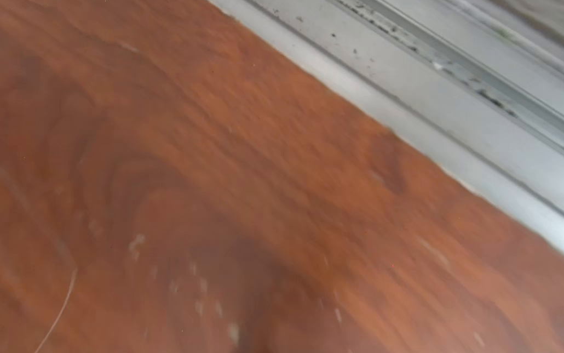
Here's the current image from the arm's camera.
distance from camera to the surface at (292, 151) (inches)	4.2
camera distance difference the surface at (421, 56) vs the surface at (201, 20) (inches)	1.6
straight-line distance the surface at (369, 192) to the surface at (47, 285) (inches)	4.4
